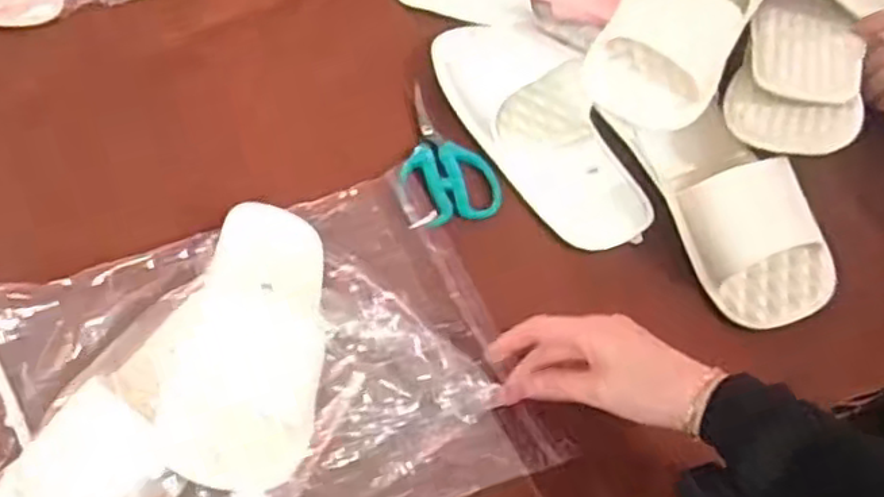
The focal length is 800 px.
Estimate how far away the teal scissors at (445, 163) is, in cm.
69.1
